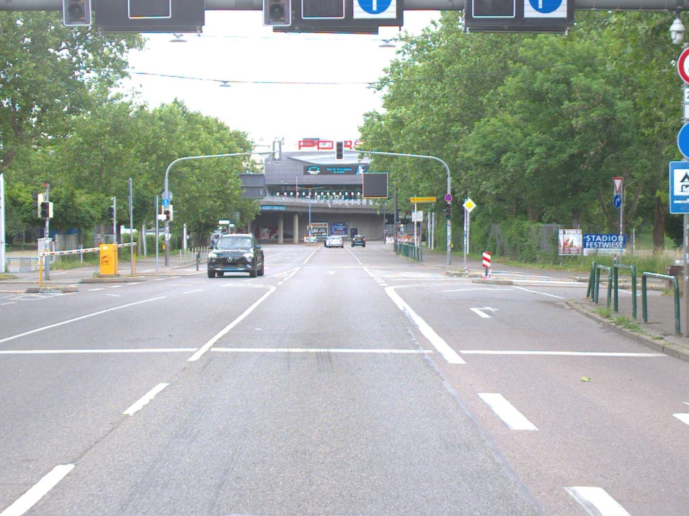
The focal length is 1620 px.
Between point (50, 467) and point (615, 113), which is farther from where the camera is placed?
point (615, 113)

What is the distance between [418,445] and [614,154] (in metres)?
64.9

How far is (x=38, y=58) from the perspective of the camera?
56.2 meters

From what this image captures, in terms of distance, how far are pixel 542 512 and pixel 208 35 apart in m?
19.7

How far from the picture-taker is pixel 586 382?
57.2 ft

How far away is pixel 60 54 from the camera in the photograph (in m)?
58.3

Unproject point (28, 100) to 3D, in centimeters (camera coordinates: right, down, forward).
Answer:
(-1124, -559, 5772)

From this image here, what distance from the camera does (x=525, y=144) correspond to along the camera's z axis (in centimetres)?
7480

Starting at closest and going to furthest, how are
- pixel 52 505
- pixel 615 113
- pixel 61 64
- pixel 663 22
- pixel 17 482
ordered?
pixel 52 505 → pixel 17 482 → pixel 663 22 → pixel 61 64 → pixel 615 113

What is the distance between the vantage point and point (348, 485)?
32.8 feet

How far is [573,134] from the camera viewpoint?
76.0 metres

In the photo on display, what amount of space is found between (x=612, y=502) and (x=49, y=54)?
51.1m

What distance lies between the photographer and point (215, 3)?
26.7m

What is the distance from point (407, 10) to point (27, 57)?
103 feet

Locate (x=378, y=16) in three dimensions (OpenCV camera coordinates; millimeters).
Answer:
(559, -3950, 26658)

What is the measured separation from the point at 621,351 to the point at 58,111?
142 ft

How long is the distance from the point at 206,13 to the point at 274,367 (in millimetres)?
9453

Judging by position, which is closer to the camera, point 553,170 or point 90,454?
point 90,454

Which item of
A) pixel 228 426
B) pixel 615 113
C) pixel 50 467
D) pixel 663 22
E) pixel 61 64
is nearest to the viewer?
pixel 50 467

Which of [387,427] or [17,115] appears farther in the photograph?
[17,115]

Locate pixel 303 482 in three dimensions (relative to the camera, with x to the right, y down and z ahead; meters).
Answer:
(-0.25, 1.37, 9.97)

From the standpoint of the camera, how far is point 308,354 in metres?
20.8

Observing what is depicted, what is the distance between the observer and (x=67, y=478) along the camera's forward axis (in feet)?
33.0
